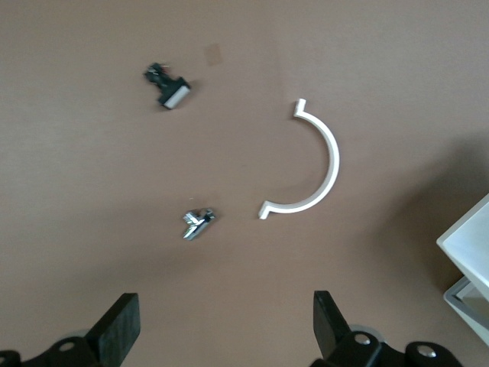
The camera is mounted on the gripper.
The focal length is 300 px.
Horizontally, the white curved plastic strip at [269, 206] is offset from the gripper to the right.
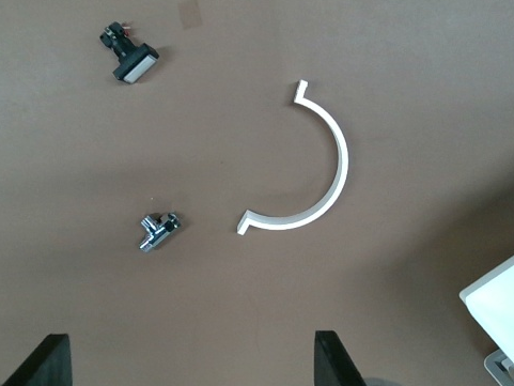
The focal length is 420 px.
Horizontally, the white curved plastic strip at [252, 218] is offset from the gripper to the right.
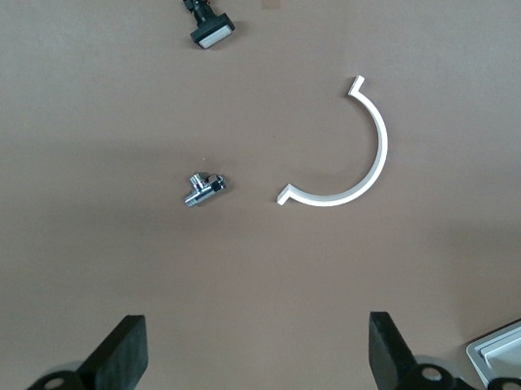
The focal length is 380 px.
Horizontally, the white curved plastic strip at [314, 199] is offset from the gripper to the right.
